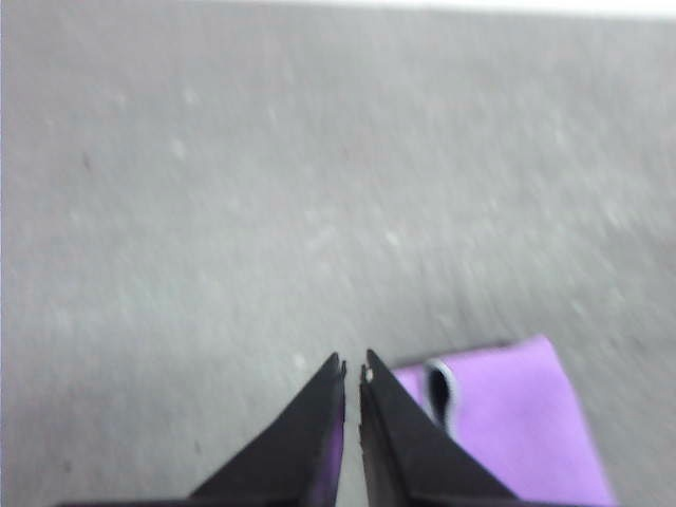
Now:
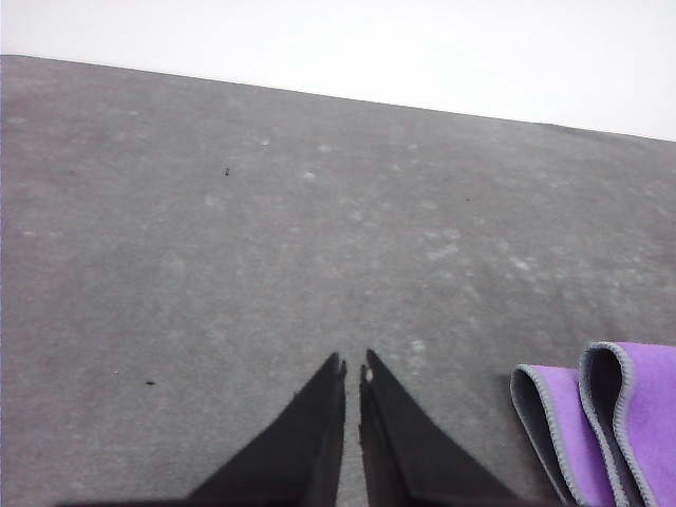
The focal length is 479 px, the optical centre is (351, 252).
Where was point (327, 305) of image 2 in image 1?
[215, 332]
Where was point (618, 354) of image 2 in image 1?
[446, 375]
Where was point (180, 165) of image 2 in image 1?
[29, 162]
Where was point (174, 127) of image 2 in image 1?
[10, 95]
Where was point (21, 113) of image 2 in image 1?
out of view
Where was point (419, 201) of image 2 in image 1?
[298, 164]
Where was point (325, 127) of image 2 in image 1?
[189, 57]
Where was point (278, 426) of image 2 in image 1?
on the gripper
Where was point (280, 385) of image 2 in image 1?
[181, 434]
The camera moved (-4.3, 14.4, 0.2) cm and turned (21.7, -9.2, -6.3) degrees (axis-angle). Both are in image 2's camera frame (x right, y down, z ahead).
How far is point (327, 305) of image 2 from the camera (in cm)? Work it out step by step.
Match in image 1: (215, 332)
Lens distortion: small
With the camera's turn undone = (215, 332) rotated by (-21.7, 9.2, 6.3) degrees = (263, 521)
Disparity in y = 521 - 305 = 216 px
Pixels from centre = 521 - 252 = 269 px
Depth = (focal length · move down - pixels from centre · move ahead) / disparity = (479 · 14.4 - 269 · 0.2) / 216 = (6897.6 - 53.8) / 216 = 6843.8 / 216 = 31.7 cm
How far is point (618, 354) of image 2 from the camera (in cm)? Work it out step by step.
Match in image 1: (446, 375)
Lens distortion: small
With the camera's turn undone = (446, 375) rotated by (-21.7, 9.2, 6.3) degrees = (530, 633)
Disparity in y = 633 - 354 = 279 px
Pixels from centre = 633 - 252 = 381 px
Depth = (focal length · move down - pixels from centre · move ahead) / disparity = (479 · 14.4 - 381 · 0.2) / 279 = (6897.6 - 76.2) / 279 = 6821.4 / 279 = 24.4 cm
